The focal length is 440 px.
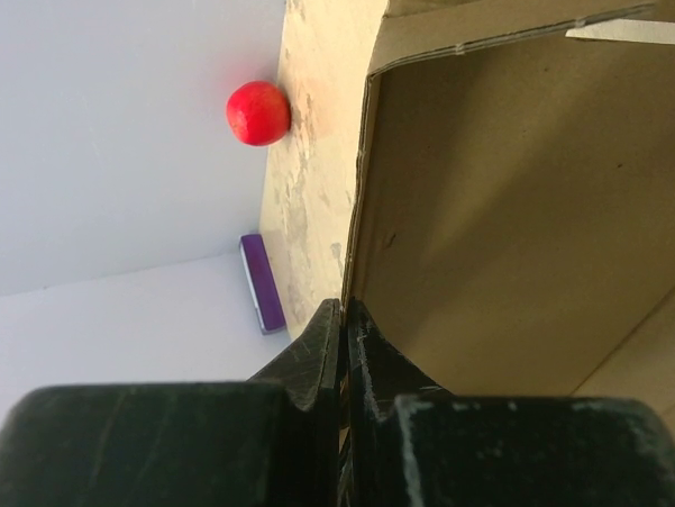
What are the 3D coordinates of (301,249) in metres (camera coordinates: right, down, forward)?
(-0.050, -0.006, 0.628)

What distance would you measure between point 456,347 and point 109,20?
0.475 metres

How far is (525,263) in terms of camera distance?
0.163 m

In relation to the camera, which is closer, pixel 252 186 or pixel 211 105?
pixel 211 105

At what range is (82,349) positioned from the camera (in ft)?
2.485

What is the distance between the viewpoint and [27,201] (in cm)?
61.1

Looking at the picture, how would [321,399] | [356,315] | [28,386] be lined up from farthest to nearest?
[28,386]
[356,315]
[321,399]

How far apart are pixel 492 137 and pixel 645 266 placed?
0.284 ft

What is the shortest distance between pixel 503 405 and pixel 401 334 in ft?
0.467

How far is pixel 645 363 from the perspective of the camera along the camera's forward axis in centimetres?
18.7

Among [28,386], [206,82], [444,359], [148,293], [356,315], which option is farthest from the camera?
[148,293]

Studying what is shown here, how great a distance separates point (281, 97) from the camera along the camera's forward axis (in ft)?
1.774

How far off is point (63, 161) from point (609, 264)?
0.627m

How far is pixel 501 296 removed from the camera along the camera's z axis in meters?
0.170

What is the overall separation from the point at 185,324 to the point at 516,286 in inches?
29.44

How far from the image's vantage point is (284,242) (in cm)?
70.7

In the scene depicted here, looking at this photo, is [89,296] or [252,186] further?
[89,296]

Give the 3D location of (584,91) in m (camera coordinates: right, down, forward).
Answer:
(0.074, -0.048, 0.129)

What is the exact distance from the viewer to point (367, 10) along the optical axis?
0.338 m

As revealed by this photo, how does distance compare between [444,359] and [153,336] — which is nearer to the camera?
[444,359]

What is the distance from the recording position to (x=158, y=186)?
677 millimetres

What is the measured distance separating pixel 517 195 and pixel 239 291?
776 mm

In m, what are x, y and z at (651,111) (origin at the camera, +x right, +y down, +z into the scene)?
(0.097, -0.044, 0.133)
